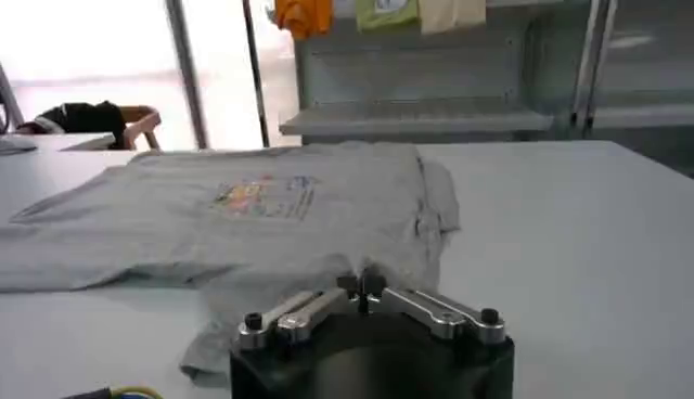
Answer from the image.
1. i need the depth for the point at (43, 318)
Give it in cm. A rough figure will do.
The depth is 28cm.
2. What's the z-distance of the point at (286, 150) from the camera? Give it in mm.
Approximately 684mm.
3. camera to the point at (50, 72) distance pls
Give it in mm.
Depth: 2040mm.
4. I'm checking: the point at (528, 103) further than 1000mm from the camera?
yes
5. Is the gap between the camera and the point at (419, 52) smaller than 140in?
yes
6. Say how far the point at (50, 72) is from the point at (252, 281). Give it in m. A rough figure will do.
It comes to 2.53m.
